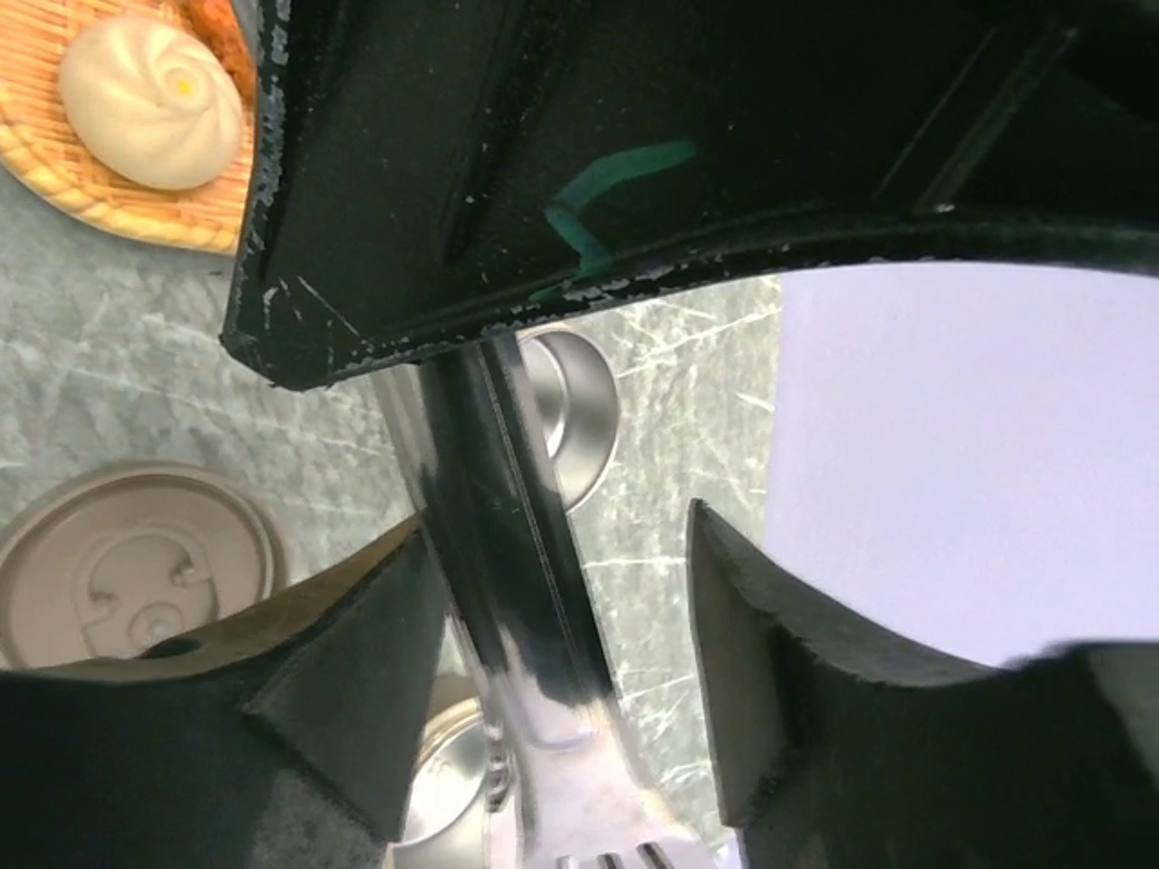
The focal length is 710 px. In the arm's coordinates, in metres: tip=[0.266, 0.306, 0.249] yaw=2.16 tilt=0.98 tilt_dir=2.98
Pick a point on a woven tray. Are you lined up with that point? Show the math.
Woven tray: pixel (42, 149)
Where the gripper would land, going straight down: (205, 389)
Gap right in the picture ≈ -0.050 m
Gap up in the picture ≈ 0.093 m
Picture right, in the arm's axes = (cos(yaw), sin(yaw)) = (cos(2.16), sin(2.16)) = (-0.556, 0.831)
Picture up, in the arm's axes = (-sin(yaw), cos(yaw)) = (-0.831, -0.556)
Move = gap right * picture right + gap up * picture up = -0.050 * (-0.556, 0.831) + 0.093 * (-0.831, -0.556) = (-0.049, -0.093) m
Goal = tip + move = (0.266, 0.306) + (-0.049, -0.093) = (0.217, 0.213) m
Distance to move = sqrt((-0.049)^2 + (-0.093)^2) = 0.105 m
Lined up (within 0.02 m)? 0.105 >= 0.02, so no
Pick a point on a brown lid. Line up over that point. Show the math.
Brown lid: pixel (142, 553)
Where the gripper would land, going straight down: (205, 389)
Gap right in the picture ≈ -0.035 m
Gap up in the picture ≈ -0.067 m
Picture right, in the arm's axes = (cos(yaw), sin(yaw)) = (cos(2.16), sin(2.16)) = (-0.556, 0.831)
Picture up, in the arm's axes = (-sin(yaw), cos(yaw)) = (-0.831, -0.556)
Move = gap right * picture right + gap up * picture up = -0.035 * (-0.556, 0.831) + (-0.067) * (-0.831, -0.556) = (0.075, 0.008) m
Goal = tip + move = (0.266, 0.306) + (0.075, 0.008) = (0.341, 0.314) m
Distance to move = sqrt(0.075^2 + 0.008^2) = 0.075 m
Lined up already (within 0.02 m)? 0.075 >= 0.02, so no
